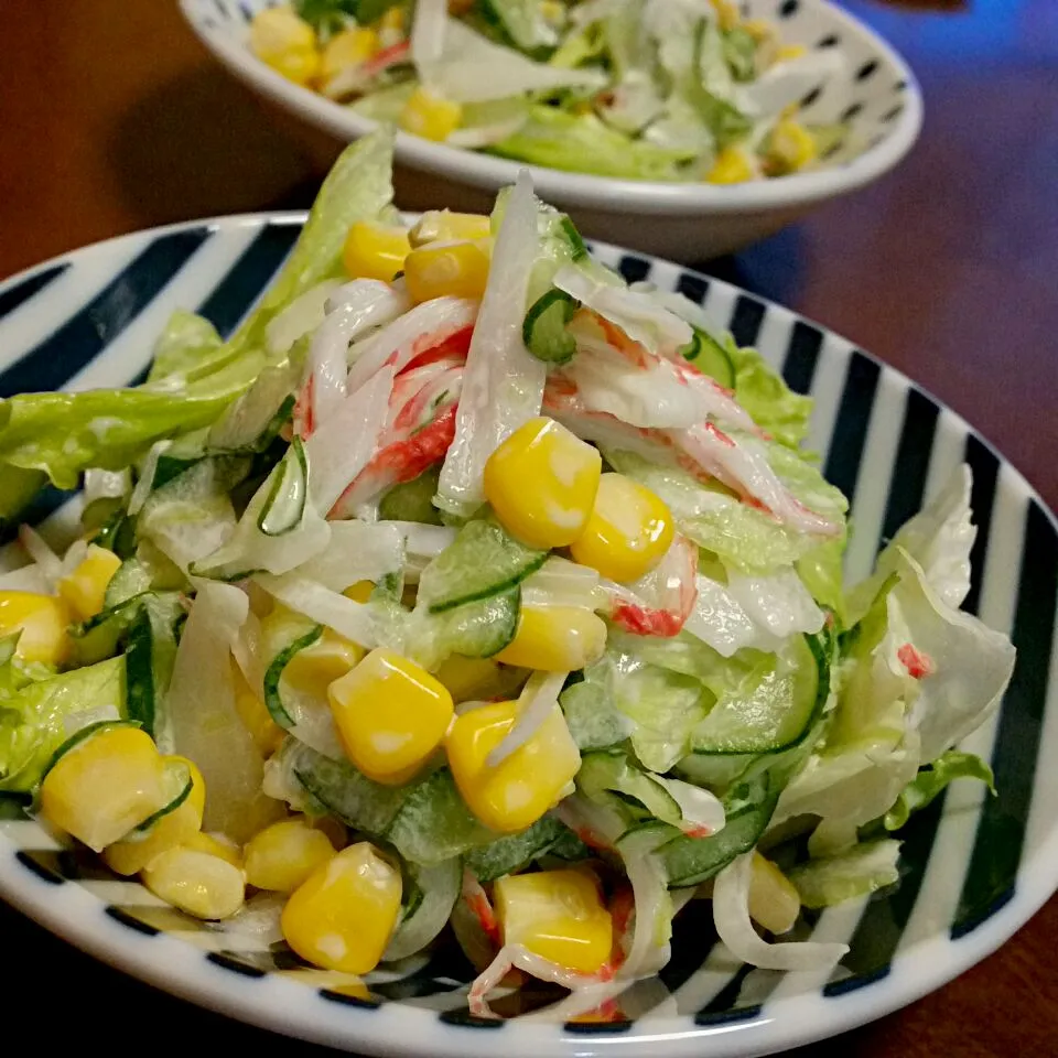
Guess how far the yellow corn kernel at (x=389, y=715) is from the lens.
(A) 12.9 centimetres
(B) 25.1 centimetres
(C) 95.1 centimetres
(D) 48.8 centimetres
A
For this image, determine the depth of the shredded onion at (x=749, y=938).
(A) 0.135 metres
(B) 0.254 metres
A
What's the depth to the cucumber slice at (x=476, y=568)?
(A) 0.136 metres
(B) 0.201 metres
A
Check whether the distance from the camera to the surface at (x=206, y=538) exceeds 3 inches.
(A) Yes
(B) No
A
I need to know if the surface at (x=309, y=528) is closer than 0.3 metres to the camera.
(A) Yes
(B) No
A
